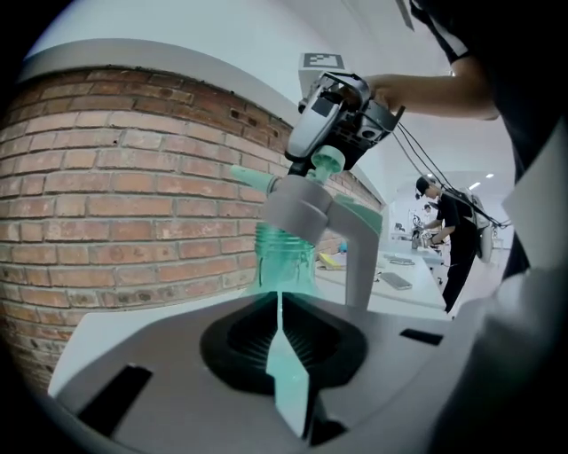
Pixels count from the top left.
Question: Along the viewing direction, how far away is the spot at (174, 308)?
Answer: Approx. 0.275 meters.

Question: At what distance from the camera does the spot at (325, 199) appear?
Answer: Approx. 0.122 meters.

Question: So how far is the spot at (332, 183) from the spot at (203, 113)?
Answer: Approx. 0.817 meters.

Question: Compute the depth of the spot at (329, 107) in camera coordinates.
Answer: Approx. 0.105 meters.

Question: How much extra distance from the camera does the spot at (332, 183) have compared with the spot at (303, 147)?
Answer: Approx. 0.753 meters.

